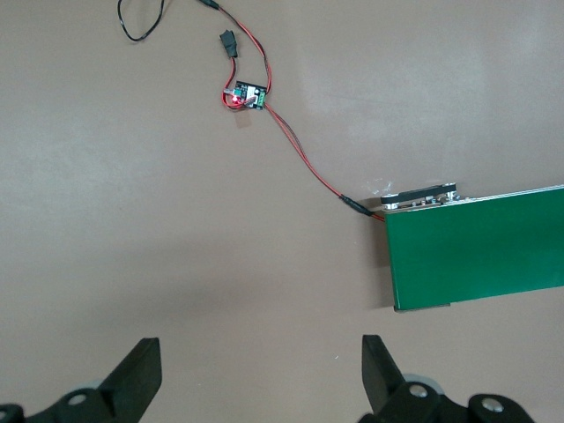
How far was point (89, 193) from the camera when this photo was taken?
56.4 centimetres

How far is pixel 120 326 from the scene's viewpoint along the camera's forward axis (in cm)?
59.5

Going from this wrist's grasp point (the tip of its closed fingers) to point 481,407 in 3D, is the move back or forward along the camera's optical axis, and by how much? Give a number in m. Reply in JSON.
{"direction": "back", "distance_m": 0.069}

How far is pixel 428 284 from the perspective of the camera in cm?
50.5

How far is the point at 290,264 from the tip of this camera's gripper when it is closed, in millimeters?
413

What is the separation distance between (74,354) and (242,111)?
520 millimetres

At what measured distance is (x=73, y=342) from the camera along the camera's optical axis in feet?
1.969

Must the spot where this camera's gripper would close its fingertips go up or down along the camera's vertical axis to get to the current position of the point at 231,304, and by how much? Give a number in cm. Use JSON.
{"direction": "down", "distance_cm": 9.1}

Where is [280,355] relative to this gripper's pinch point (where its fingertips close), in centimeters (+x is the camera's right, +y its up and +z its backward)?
(0.3, -18.4, -43.4)

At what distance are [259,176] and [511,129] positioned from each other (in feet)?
1.349

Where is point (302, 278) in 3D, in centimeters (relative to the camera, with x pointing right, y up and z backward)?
(3.0, -10.8, -57.9)

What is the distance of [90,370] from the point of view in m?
0.607

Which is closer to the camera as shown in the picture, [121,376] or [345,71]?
[121,376]

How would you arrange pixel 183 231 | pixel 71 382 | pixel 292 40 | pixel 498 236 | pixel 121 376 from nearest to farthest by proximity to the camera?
pixel 121 376 < pixel 498 236 < pixel 292 40 < pixel 183 231 < pixel 71 382

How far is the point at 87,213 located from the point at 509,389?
79.5 centimetres

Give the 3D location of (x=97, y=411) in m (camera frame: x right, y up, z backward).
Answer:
(-0.054, -0.056, -0.098)

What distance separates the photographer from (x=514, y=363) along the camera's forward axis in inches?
23.43

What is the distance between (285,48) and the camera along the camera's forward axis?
1.740 feet

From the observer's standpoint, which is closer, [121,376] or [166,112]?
[121,376]

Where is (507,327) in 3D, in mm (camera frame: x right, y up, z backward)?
(386, -194, -587)

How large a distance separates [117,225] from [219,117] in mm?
249

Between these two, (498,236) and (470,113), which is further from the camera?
(470,113)

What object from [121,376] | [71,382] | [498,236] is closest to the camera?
[121,376]

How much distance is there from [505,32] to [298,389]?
0.679 metres

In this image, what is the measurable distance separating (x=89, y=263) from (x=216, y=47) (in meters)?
0.416

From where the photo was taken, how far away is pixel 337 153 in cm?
55.1

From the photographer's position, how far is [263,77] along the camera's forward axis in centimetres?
53.6
